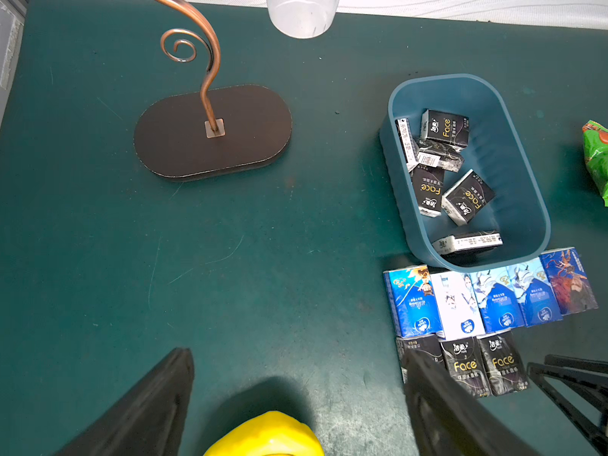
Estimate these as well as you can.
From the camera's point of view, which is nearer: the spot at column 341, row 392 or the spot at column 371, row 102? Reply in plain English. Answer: The spot at column 341, row 392 and the spot at column 371, row 102 differ in depth, and the closer of them is the spot at column 341, row 392.
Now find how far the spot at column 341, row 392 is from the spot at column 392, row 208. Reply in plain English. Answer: Going straight from the spot at column 392, row 208 to the spot at column 341, row 392 covers 23.1 centimetres.
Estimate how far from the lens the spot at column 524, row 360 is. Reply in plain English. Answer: In camera coordinates, the spot at column 524, row 360 has a depth of 33.9 centimetres.
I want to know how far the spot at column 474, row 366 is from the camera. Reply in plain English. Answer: The distance from the camera to the spot at column 474, row 366 is 31.0 centimetres.
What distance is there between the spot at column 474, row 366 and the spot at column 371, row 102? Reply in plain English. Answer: The straight-line distance between the spot at column 474, row 366 and the spot at column 371, row 102 is 36.0 centimetres.
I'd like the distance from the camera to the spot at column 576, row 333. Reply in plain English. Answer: The picture puts the spot at column 576, row 333 at a depth of 35.2 centimetres.
